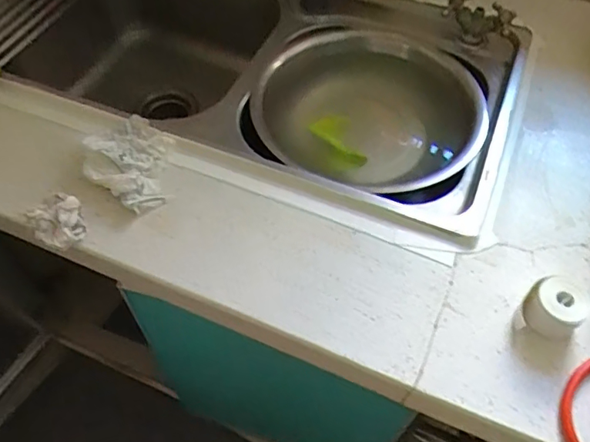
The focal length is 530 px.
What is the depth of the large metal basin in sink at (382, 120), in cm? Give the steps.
Edges: (248, 109), (487, 109)
Real size ≈ 34.4 cm
Size in pixels = 487 - 248 = 239 px
Distance = focal length * real size / size in pixels = 530 * 34.4 / 239 = 76.3 cm
